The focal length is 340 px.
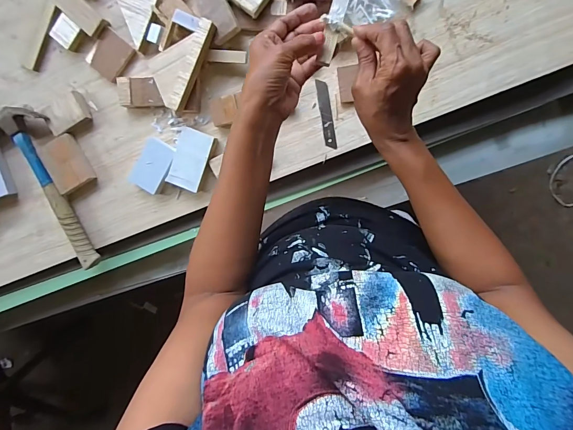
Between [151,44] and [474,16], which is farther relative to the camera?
[151,44]

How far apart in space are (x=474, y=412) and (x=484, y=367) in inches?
1.11

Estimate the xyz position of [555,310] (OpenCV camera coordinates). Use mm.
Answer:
(982, 349, 1247)

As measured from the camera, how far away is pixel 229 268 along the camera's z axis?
14.07 inches

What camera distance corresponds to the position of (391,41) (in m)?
0.315

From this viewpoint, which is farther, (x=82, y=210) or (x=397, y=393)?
(x=82, y=210)

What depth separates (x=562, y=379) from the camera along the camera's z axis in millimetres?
203

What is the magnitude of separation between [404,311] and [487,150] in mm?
432

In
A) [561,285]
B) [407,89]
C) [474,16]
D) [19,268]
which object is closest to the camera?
[407,89]

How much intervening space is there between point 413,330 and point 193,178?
402mm

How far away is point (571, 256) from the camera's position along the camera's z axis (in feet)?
4.018

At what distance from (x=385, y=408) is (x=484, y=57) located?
0.499m

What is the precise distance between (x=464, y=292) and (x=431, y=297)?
26 mm

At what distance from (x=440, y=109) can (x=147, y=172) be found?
464 mm

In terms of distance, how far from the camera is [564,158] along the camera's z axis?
1.171m

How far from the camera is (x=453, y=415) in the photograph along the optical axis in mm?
190

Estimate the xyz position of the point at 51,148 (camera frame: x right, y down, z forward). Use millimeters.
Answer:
(-388, -110, 563)

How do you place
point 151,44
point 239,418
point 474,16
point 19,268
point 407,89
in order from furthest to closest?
point 19,268 > point 151,44 > point 474,16 > point 407,89 > point 239,418

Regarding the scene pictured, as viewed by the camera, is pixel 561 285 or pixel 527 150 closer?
pixel 527 150

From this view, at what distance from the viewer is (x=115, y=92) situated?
0.546 meters

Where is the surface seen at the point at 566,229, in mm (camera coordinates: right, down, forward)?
(997, 51, 1215)

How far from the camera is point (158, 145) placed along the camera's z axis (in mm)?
530

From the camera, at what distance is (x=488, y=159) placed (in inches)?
21.53
